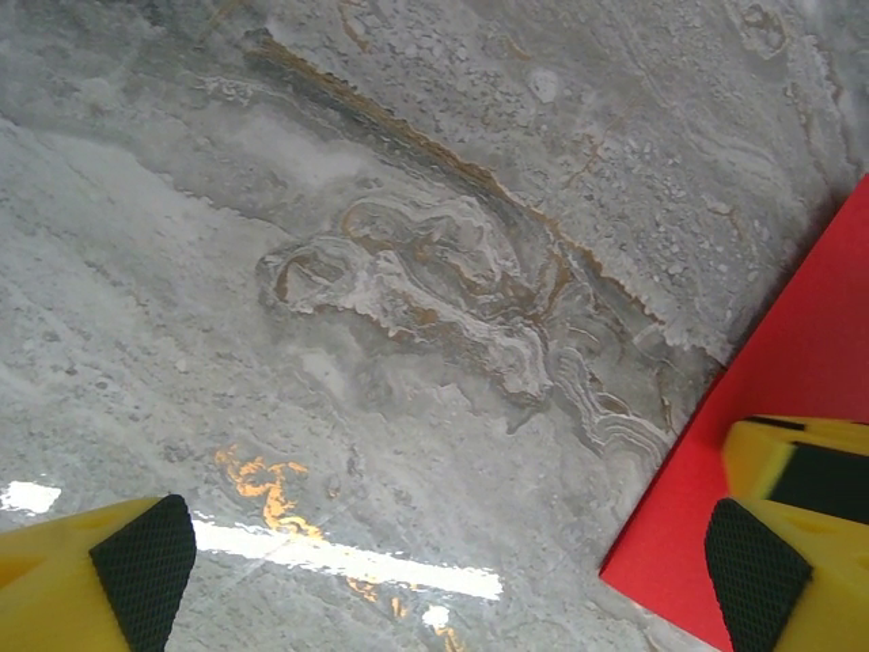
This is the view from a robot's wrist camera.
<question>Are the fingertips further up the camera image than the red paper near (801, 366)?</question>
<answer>No.</answer>
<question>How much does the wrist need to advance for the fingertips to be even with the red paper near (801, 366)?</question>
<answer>Approximately 0.126 metres.</answer>
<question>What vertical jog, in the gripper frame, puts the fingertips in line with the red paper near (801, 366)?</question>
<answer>Down by 0.039 metres.</answer>
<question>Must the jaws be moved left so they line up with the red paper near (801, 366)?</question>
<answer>No.</answer>
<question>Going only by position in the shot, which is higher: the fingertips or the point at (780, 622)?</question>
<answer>The fingertips.</answer>
